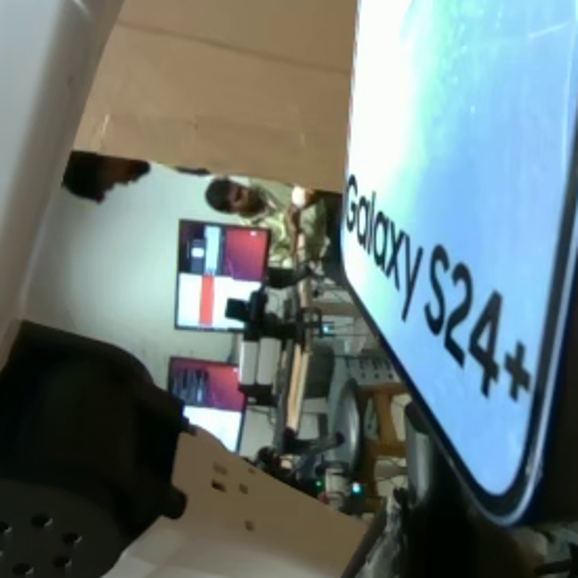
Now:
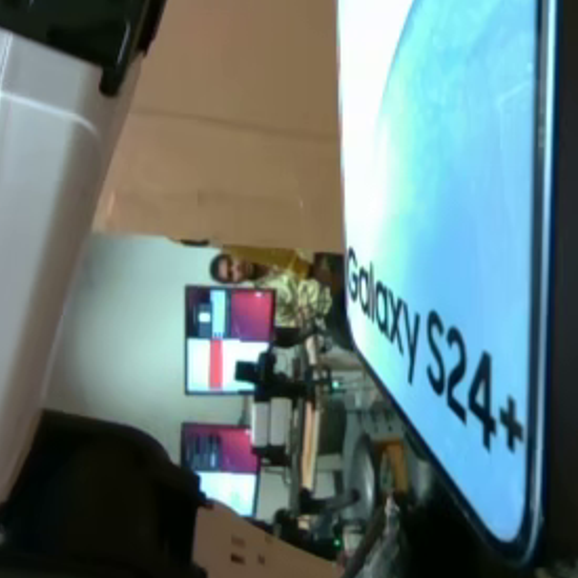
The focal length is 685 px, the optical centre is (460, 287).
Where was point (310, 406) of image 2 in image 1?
[299, 349]
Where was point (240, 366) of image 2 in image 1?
[231, 304]
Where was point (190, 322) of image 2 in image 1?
[182, 256]
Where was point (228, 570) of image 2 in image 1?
[208, 496]
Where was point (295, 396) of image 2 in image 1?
[284, 337]
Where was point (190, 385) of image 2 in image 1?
[179, 320]
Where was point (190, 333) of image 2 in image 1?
[182, 267]
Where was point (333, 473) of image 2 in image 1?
[318, 416]
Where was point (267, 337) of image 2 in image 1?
[260, 276]
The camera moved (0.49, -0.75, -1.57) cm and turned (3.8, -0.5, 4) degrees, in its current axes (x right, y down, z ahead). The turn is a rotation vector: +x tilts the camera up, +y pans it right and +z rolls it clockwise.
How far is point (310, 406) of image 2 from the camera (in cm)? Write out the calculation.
Same point in image 1: (299, 349)
Lens distortion: small
With the camera's turn undone = (299, 349) rotated by (-3.8, 0.5, -4) degrees = (310, 406)
Parallax in x = 310 − 310 = 0 px, too small to triangulate
Depth by eye ≈ 289.0 cm
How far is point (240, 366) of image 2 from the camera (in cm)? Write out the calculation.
Same point in image 1: (231, 304)
Lens distortion: small
With the camera's turn undone = (231, 304) rotated by (-3.8, 0.5, -4) degrees = (240, 365)
Parallax in y = 365 − 366 = -1 px, too small to triangulate
Depth by eye ≈ 320.1 cm
